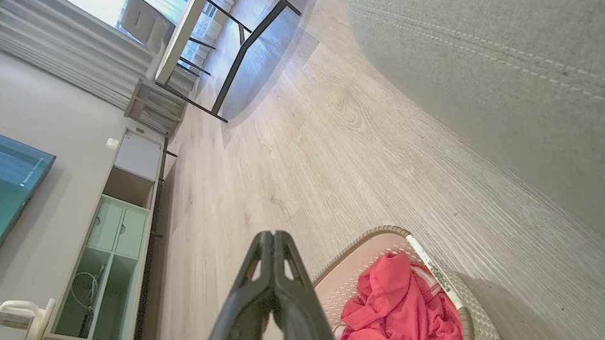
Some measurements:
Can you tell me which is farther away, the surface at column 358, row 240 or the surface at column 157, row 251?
the surface at column 157, row 251
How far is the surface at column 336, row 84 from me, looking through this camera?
1.020 meters
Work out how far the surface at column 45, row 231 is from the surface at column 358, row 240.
2.504 meters
